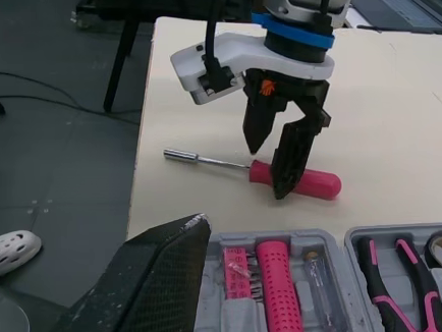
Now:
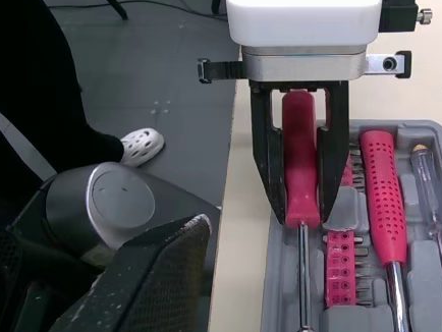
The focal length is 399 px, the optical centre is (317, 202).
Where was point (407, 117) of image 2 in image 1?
[298, 227]
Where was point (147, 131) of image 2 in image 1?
[20, 234]
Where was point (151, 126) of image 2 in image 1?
[26, 229]
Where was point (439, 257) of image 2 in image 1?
out of view
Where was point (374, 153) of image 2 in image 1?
[269, 263]
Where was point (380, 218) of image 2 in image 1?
[278, 328]
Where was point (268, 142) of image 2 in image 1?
hidden
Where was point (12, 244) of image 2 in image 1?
out of view
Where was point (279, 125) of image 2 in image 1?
hidden
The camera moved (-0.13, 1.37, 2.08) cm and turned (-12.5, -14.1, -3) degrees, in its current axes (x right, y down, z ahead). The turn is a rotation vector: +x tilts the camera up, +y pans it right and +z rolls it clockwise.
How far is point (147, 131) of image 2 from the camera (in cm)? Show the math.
In image 1: (20, 234)
Lens distortion: small
Without the rotation = (20, 234) rotated by (12.5, 14.1, 3) degrees = (150, 136)
Disparity in y = 136 - 131 = 5 px, too small to triangulate
Depth ≈ 113.4 cm
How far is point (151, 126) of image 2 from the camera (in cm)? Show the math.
In image 1: (26, 229)
Lens distortion: small
Without the rotation = (26, 229) rotated by (12.5, 14.1, 3) degrees = (155, 132)
Disparity in y = 132 - 126 = 6 px, too small to triangulate
Depth ≈ 121.4 cm
